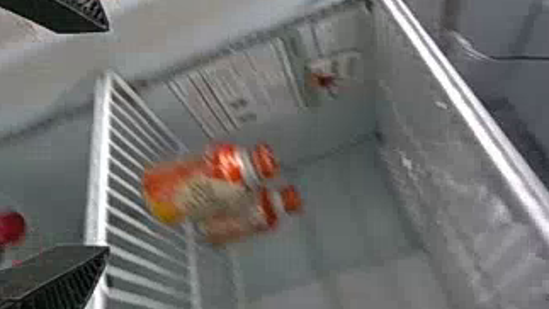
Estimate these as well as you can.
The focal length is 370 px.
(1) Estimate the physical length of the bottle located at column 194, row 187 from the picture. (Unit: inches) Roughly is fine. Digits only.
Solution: 5
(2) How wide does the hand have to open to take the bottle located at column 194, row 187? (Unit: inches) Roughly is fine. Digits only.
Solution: 2
